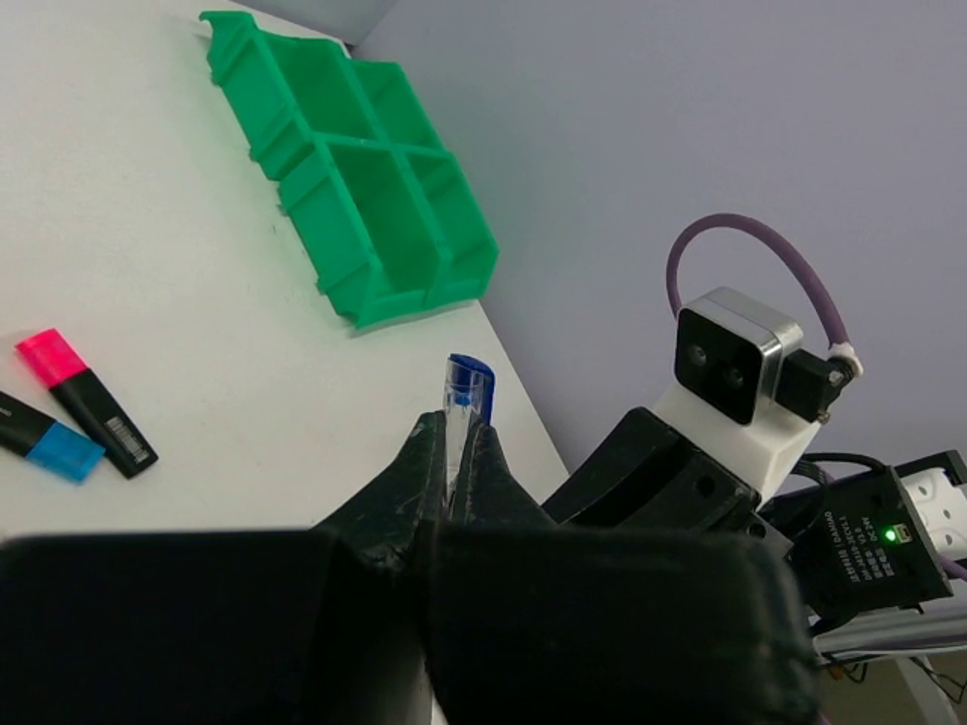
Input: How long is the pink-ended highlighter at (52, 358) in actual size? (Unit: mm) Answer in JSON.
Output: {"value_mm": 102}
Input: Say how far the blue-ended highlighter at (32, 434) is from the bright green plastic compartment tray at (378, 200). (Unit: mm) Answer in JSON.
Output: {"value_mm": 415}
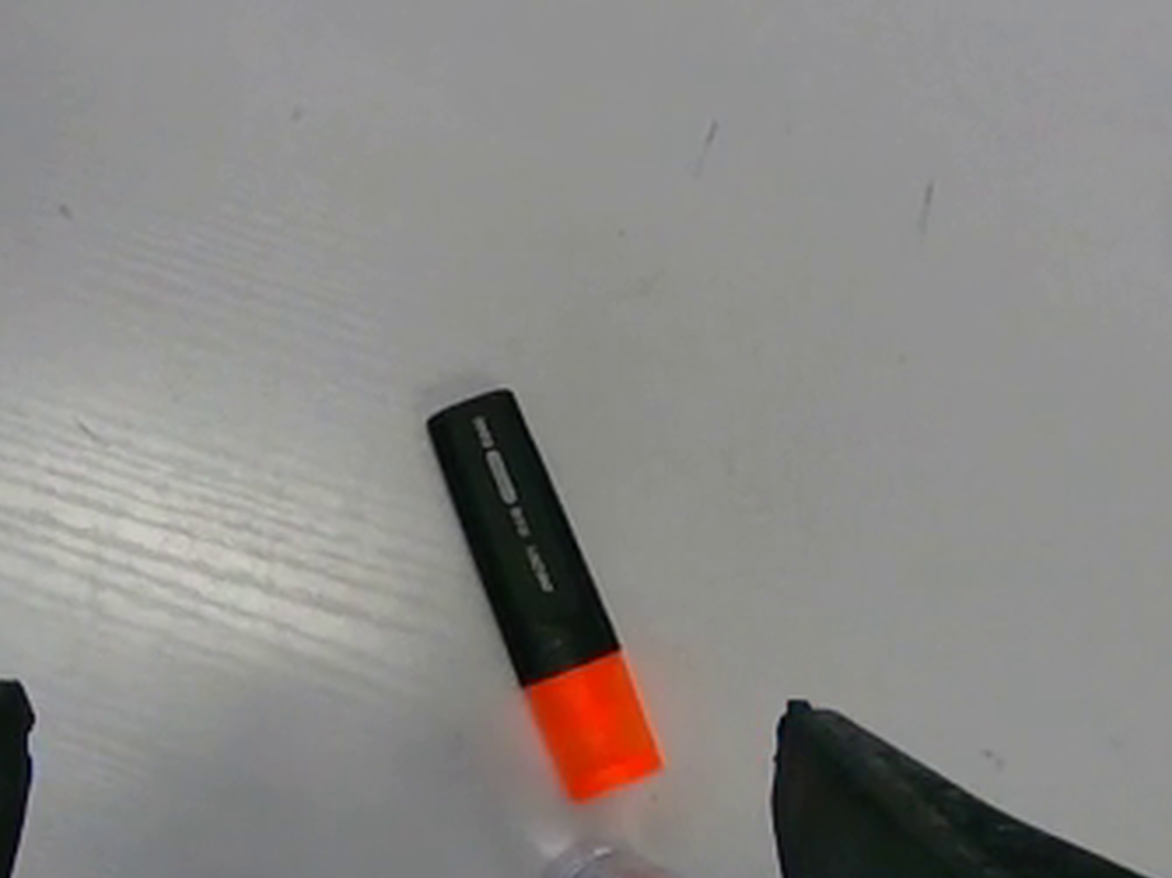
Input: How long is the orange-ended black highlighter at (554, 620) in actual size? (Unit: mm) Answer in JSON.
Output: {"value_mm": 102}
